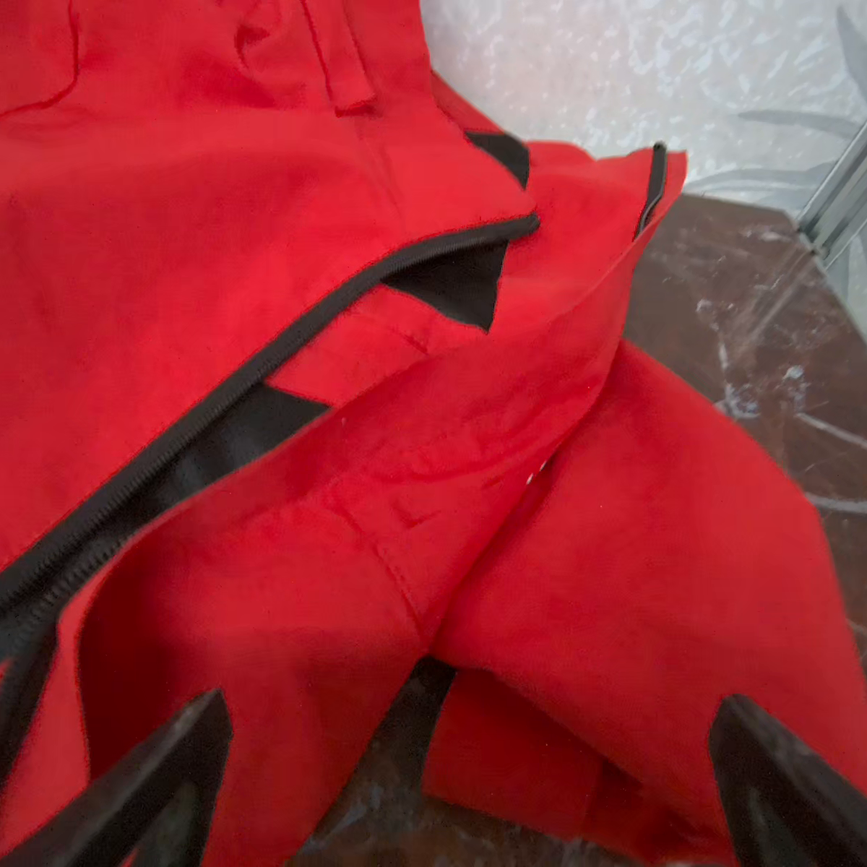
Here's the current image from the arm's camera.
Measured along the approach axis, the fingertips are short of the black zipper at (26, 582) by 3.9 centimetres.
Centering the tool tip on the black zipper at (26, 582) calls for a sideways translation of 11.5 centimetres left.
